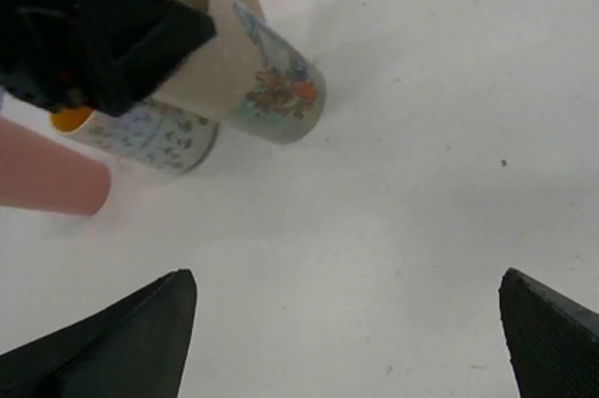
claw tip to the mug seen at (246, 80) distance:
27.2 centimetres
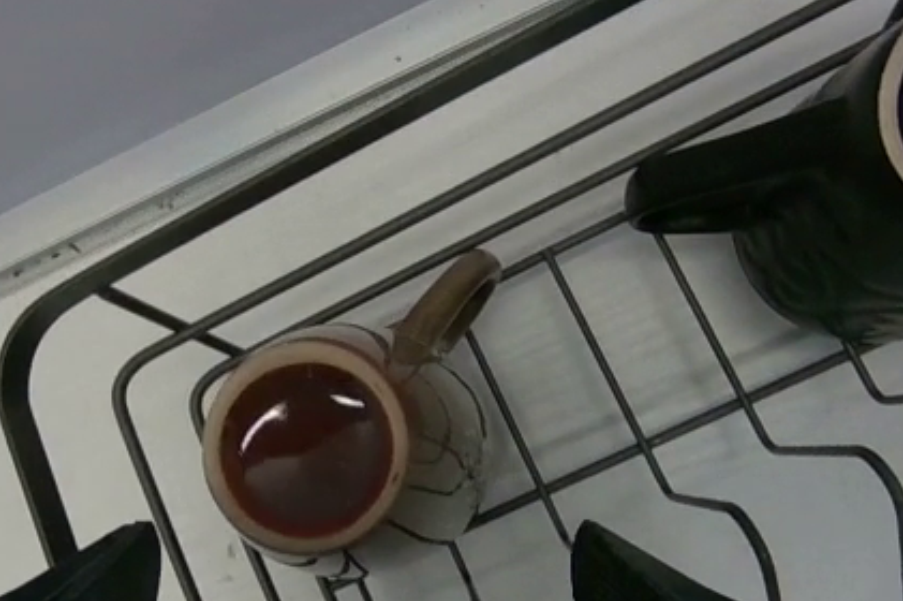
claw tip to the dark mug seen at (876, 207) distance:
12.3 centimetres
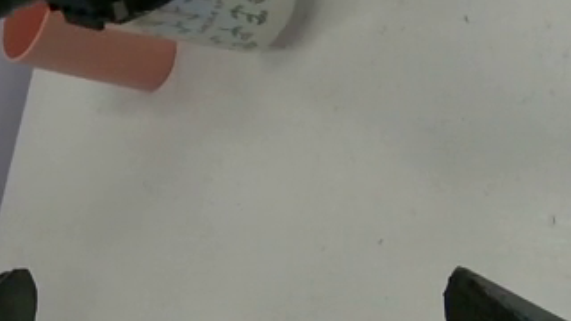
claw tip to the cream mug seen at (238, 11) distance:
33.9 centimetres
